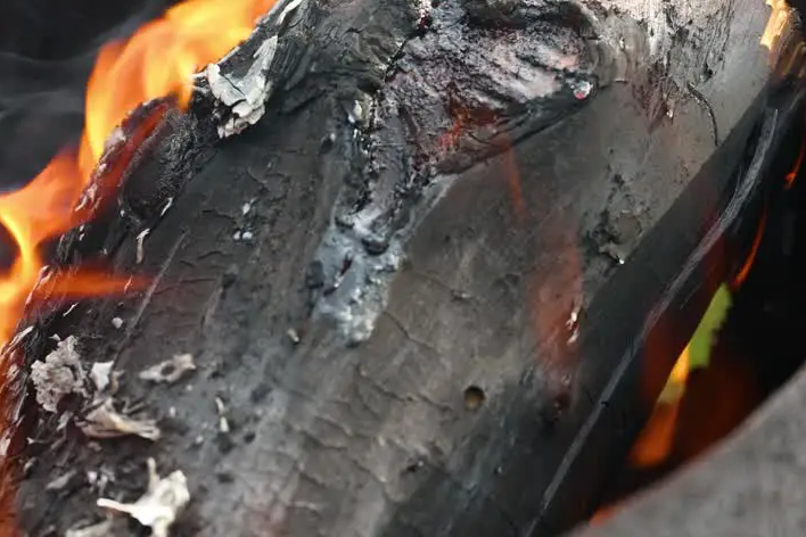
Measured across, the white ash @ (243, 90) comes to 15 millimeters.
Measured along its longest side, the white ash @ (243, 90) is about 26 millimeters.
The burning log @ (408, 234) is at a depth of 420 millimeters.
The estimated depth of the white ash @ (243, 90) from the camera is 448 millimeters.
